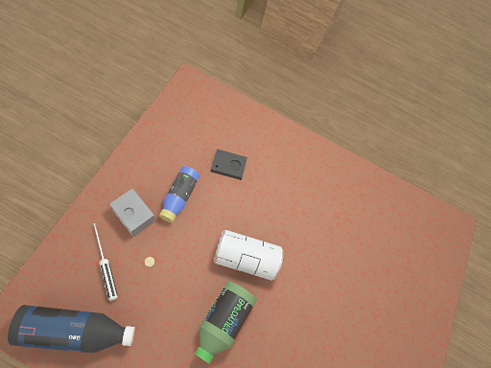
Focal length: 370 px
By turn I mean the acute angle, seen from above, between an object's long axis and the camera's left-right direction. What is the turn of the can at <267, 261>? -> 15°.
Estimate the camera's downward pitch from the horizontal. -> 65°.
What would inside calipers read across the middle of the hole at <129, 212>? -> 19 millimetres.
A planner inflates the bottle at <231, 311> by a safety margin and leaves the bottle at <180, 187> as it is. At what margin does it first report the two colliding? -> 156 millimetres.
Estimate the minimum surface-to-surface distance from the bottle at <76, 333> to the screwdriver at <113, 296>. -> 27 millimetres.
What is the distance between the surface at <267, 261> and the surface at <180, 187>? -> 221 millimetres.
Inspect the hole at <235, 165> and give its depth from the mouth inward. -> 6 millimetres.
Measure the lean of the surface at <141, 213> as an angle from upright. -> 90°.
